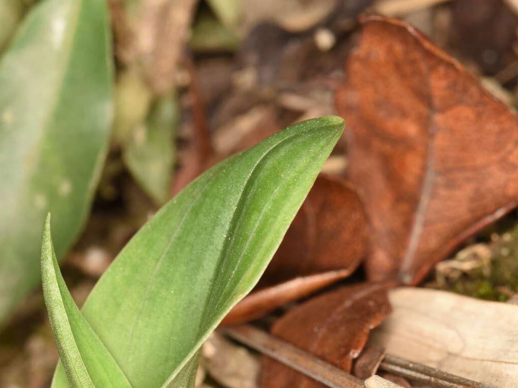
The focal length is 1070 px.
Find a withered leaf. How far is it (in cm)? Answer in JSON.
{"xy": [427, 150], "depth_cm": 17.3}
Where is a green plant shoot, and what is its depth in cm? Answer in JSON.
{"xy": [162, 345], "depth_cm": 14.8}
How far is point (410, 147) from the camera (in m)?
0.174
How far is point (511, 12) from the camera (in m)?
0.208
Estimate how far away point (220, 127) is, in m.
0.215
